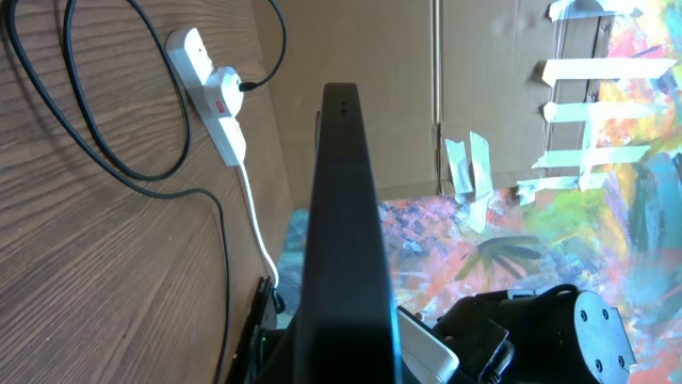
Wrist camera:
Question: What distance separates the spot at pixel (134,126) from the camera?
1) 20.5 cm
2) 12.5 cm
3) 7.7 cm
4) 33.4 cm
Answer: 4) 33.4 cm

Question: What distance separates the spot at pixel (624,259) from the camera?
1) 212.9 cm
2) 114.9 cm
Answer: 2) 114.9 cm

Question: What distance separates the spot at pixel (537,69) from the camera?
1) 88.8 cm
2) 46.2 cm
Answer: 1) 88.8 cm

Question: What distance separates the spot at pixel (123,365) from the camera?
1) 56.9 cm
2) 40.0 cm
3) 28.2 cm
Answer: 3) 28.2 cm

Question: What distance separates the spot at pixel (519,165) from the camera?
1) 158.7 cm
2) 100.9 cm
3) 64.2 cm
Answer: 2) 100.9 cm

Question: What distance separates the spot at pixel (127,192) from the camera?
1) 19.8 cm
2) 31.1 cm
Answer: 2) 31.1 cm

